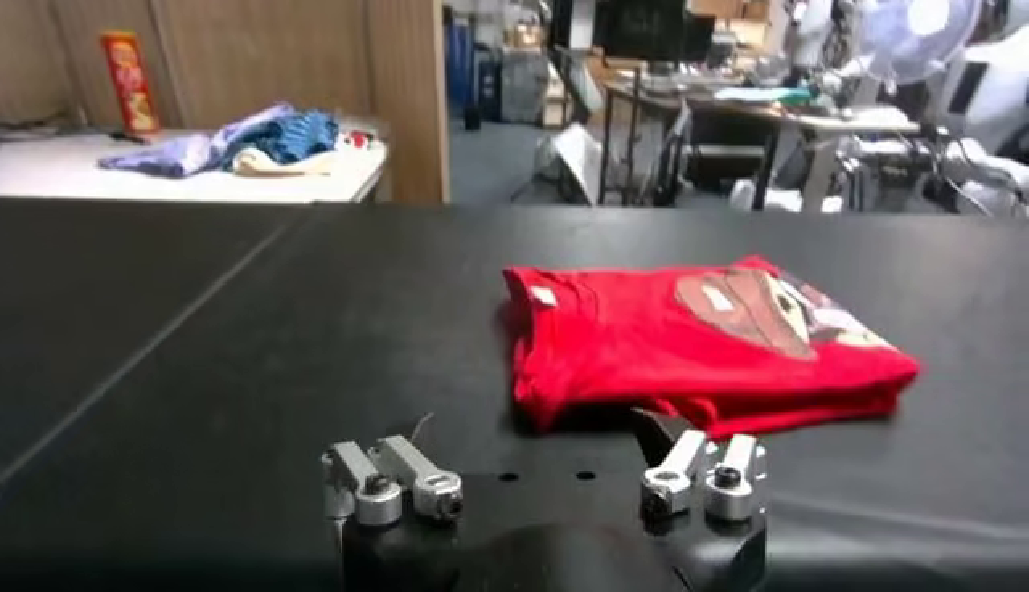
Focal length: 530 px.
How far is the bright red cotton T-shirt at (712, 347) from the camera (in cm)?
39.4
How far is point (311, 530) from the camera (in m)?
0.263
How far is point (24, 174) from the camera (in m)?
0.859
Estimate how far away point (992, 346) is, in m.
0.450
